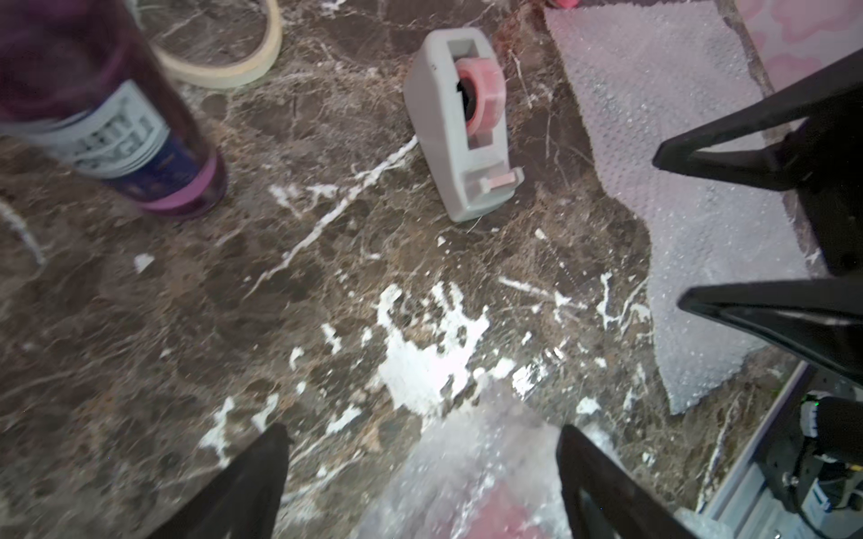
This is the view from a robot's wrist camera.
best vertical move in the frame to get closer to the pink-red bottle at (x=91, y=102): up
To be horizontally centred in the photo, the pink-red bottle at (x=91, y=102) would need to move right.
